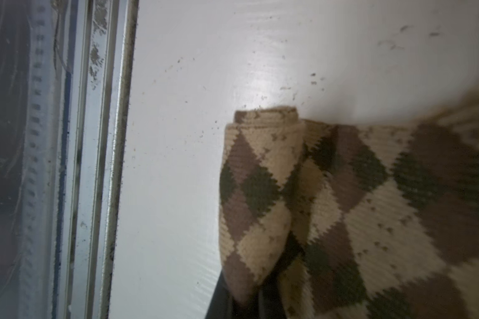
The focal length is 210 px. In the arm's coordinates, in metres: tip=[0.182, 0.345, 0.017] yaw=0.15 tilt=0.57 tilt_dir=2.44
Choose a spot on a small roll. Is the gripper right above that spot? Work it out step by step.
Small roll: at (256, 182)
Spot straight below the gripper: (254, 259)
Error right in the image: about 0.014 m
Error up in the image: about 0.043 m
Image right, in the arm's axes = (cos(yaw), sin(yaw)) = (cos(0.15), sin(0.15)) = (0.989, 0.149)
Image up, in the arm's axes = (-sin(yaw), cos(yaw)) = (-0.149, 0.989)
Move = error right * image right + error up * image up = 0.014 * (0.989, 0.149) + 0.043 * (-0.149, 0.989) = (0.007, 0.045) m
Goal = tip + move = (0.182, 0.345) + (0.007, 0.045) = (0.189, 0.390) m
Length of the move = sqrt(0.007^2 + 0.045^2) = 0.046 m
Lined up (within 0.02 m)? 0.046 >= 0.02, so no
